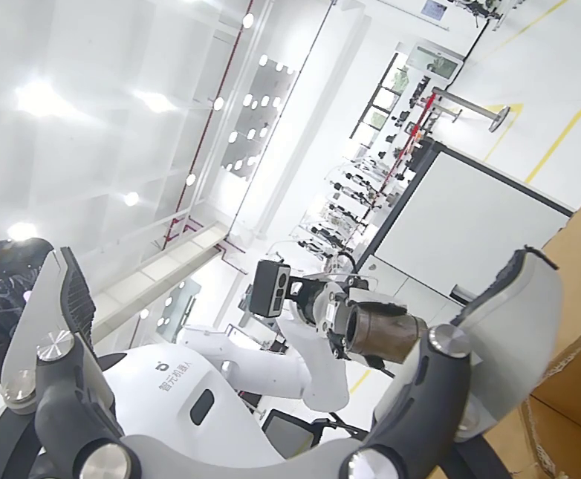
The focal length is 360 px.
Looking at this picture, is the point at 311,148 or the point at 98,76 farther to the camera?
the point at 311,148

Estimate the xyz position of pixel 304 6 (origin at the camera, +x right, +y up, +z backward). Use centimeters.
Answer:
(29.8, 349.2, -502.9)

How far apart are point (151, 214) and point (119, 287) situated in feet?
3.579

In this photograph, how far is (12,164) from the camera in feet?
9.589

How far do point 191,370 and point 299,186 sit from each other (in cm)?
572.5

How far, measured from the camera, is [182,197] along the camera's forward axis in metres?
5.463

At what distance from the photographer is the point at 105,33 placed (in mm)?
2994

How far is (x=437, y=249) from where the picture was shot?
1.045 meters

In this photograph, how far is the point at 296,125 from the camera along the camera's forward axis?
5696 mm

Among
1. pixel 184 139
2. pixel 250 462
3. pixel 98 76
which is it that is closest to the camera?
pixel 250 462

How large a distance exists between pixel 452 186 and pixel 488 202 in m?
0.095

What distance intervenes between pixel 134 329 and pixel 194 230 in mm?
1900

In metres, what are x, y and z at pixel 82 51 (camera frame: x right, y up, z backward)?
(-1.844, 1.683, -2.912)

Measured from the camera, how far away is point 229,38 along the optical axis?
448.5 centimetres

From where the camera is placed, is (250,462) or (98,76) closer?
(250,462)

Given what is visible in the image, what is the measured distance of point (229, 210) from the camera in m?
6.479

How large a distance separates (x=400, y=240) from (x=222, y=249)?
5718mm

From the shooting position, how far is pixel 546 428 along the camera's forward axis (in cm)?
33.0

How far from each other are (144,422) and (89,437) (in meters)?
0.483

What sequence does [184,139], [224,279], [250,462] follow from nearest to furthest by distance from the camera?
[250,462] → [184,139] → [224,279]

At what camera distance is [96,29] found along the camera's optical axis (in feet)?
9.553

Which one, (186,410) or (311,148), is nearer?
(186,410)

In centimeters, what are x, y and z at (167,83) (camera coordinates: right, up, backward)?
(-139.0, 184.6, -399.0)
